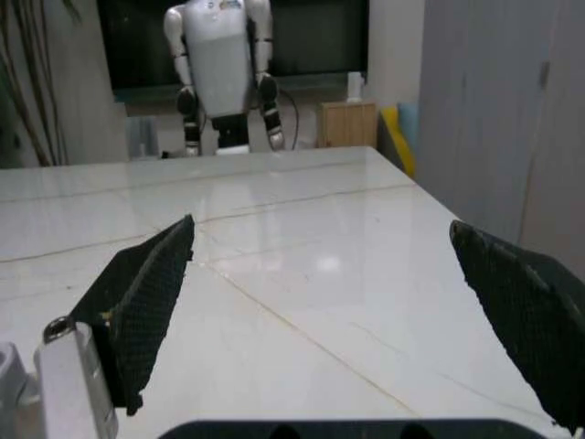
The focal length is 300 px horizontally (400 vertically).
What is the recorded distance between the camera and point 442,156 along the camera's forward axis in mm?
1359

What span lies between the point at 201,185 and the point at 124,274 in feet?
1.858

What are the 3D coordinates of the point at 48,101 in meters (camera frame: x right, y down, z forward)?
(-1.886, -0.690, 2.272)

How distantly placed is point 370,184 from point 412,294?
309mm

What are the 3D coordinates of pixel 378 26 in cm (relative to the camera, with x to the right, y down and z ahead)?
(65.9, -107.0, 216.5)

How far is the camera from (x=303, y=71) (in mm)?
2176

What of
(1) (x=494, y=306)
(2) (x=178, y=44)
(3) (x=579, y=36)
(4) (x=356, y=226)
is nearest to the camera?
(1) (x=494, y=306)

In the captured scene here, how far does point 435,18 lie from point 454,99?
0.352m

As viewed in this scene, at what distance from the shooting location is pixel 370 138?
2.147 metres

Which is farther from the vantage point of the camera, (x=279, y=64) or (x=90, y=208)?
(x=279, y=64)

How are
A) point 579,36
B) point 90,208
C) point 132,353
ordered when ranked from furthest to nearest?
point 579,36 → point 90,208 → point 132,353

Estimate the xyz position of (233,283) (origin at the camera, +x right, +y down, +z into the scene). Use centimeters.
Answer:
(-5.7, 4.9, 29.9)

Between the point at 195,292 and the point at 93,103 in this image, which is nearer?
the point at 195,292

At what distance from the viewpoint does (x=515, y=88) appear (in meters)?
0.938

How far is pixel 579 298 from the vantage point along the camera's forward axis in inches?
2.92

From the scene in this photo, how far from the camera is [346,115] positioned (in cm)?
209.5

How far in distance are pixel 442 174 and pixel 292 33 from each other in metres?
1.324

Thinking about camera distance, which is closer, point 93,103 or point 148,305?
point 148,305

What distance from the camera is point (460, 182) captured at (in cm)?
123.2

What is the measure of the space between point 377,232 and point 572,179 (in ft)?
2.434

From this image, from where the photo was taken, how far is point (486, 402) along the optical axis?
0.574ft

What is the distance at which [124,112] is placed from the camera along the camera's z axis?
7.714 ft

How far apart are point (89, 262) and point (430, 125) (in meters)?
1.506
